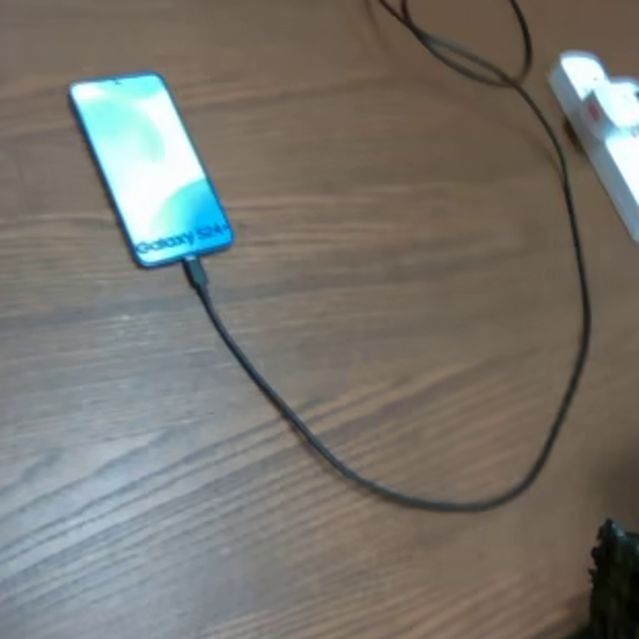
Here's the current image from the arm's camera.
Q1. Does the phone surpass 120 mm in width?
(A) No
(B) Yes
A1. (A) No

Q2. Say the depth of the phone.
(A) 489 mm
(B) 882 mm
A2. (A) 489 mm

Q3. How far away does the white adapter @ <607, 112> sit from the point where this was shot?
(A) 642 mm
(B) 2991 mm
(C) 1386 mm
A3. (A) 642 mm

